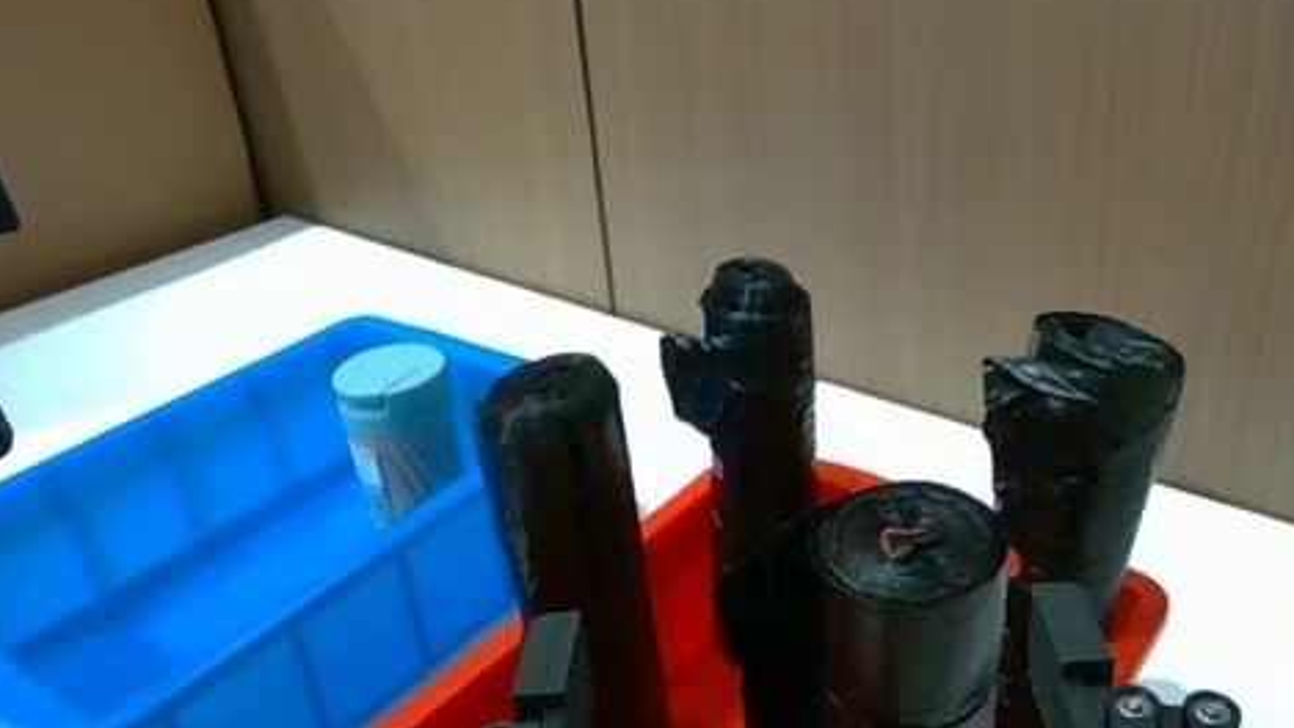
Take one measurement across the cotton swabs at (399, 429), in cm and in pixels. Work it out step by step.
True span ≈ 4.7 cm
Edge pixels: (351, 444), (456, 412)
Span in pixels = √((456 - 351)² + (444 - 412)²) = 110 px
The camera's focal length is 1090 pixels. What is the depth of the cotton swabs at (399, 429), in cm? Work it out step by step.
Distance = focal length × true span / span in pixels = 1090 × 4.7 / 110 = 46.6 cm
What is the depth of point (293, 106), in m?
0.866
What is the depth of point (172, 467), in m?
0.496
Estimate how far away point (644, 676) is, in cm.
34.0
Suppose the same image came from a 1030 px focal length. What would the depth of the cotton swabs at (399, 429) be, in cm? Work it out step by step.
Distance = focal length × true span / span in pixels = 1030 × 4.7 / 110 = 44.0 cm
